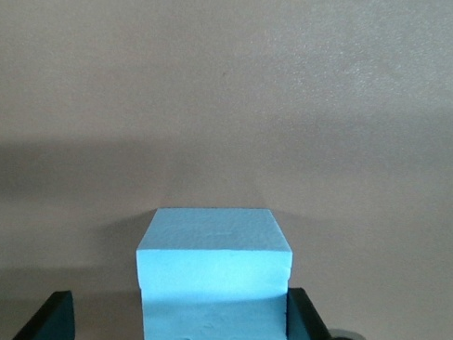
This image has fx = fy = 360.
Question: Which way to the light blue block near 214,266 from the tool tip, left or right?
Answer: Right.

